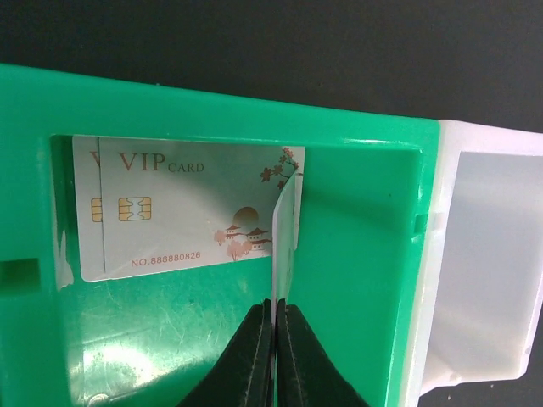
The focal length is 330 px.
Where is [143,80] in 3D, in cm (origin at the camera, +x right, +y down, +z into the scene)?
(-5.2, -5.1, 13.3)

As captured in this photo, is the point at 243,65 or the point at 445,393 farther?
the point at 445,393

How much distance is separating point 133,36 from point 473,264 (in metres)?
0.227

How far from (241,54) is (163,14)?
0.036 metres

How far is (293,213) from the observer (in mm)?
156

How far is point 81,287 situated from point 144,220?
4.1 centimetres

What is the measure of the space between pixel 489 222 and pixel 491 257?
2.1cm

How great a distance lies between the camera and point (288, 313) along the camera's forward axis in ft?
0.272

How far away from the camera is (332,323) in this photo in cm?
14.9

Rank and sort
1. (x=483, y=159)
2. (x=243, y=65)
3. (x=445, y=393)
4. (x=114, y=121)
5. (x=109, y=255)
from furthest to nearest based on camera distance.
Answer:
1. (x=445, y=393)
2. (x=483, y=159)
3. (x=243, y=65)
4. (x=109, y=255)
5. (x=114, y=121)

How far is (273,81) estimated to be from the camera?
0.531 feet

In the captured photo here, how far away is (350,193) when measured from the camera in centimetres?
13.3

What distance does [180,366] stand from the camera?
164mm

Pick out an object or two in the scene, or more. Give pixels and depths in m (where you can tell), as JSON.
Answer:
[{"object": "edge-on card", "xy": [287, 216]}, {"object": "tray", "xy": [357, 254], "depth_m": 0.133}, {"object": "VIP card", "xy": [195, 212], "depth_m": 0.133}]

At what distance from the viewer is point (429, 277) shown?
0.122 m

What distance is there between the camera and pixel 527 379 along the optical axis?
42.8 centimetres

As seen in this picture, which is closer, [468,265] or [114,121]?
[114,121]

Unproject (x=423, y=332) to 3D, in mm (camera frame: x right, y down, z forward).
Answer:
(58, 49, 128)
